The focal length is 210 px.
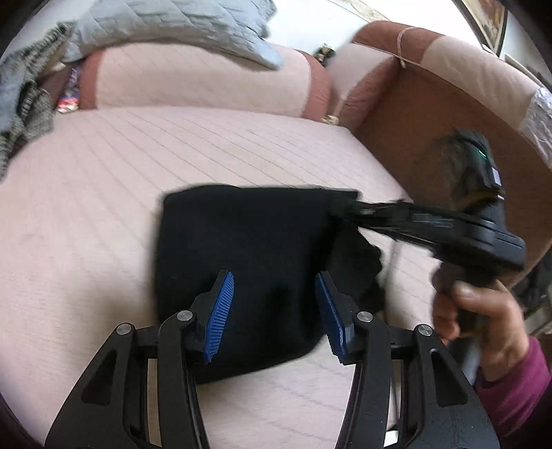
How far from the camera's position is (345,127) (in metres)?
0.685

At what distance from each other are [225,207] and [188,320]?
118 mm

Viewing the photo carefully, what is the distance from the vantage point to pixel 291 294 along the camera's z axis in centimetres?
15.8

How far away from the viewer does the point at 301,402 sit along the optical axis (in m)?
0.133

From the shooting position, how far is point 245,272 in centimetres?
15.8

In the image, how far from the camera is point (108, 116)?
1.101 feet

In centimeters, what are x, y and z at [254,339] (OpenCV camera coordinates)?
(-1.3, 8.0, 13.5)

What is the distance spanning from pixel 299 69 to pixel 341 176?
15.63 inches

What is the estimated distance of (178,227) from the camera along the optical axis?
0.539 ft

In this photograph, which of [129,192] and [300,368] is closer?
[300,368]

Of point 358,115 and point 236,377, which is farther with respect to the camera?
point 358,115

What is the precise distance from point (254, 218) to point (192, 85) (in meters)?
0.494

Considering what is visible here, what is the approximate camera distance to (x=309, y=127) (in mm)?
551

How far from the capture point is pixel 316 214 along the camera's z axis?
0.190 meters

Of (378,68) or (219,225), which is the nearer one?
(219,225)

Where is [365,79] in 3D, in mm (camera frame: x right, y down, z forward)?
(313, -495, 541)

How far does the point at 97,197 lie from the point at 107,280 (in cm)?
12.5

